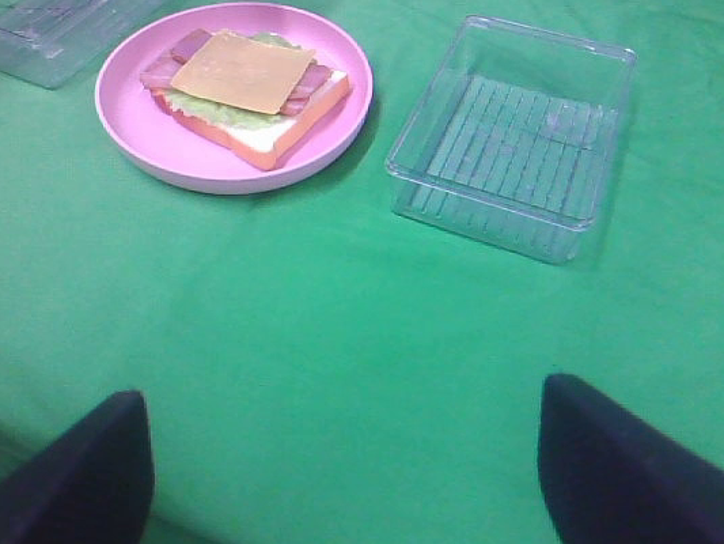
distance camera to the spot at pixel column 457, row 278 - 0.436 meters
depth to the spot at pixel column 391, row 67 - 0.564 meters
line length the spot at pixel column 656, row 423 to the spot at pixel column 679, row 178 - 0.202 meters
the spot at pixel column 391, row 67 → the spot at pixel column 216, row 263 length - 0.242 meters
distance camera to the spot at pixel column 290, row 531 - 0.339 meters
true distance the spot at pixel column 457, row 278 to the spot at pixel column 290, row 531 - 0.184 meters
